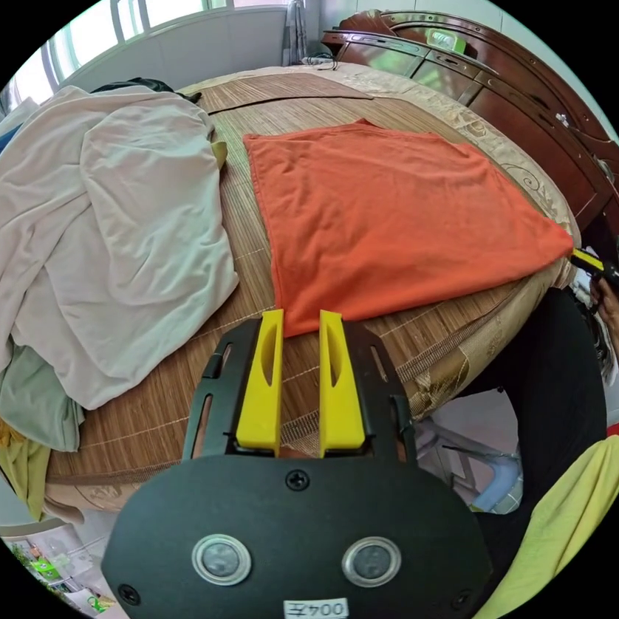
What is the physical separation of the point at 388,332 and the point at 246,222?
0.651 ft

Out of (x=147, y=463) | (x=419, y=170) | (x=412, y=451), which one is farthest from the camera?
(x=419, y=170)

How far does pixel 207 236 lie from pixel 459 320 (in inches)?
11.12

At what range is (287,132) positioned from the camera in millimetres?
330

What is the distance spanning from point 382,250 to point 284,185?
15.8 centimetres

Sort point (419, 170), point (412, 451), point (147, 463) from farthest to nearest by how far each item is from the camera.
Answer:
point (419, 170) > point (147, 463) > point (412, 451)

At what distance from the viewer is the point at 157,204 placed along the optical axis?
19.0 cm

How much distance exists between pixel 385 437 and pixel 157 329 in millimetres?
205

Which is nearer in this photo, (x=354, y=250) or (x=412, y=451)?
(x=412, y=451)

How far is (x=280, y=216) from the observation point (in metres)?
0.224

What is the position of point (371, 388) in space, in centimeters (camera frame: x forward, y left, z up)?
(7.8, -2.5, -3.1)

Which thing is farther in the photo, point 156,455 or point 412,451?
point 156,455

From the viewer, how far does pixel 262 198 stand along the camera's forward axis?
0.789 ft

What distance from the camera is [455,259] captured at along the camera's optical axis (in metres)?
0.203

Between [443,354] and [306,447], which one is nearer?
[306,447]

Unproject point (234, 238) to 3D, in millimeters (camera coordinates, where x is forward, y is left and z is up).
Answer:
(221, 84, 81)

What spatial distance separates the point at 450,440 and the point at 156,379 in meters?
0.678

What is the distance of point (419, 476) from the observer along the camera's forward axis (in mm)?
44

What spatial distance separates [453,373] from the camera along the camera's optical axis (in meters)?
0.181

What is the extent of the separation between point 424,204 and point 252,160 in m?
0.262

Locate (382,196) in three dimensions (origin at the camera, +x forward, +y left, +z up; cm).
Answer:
(24.4, -9.6, 14.7)

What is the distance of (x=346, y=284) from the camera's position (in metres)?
0.195

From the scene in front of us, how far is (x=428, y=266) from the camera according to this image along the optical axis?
19.8 cm
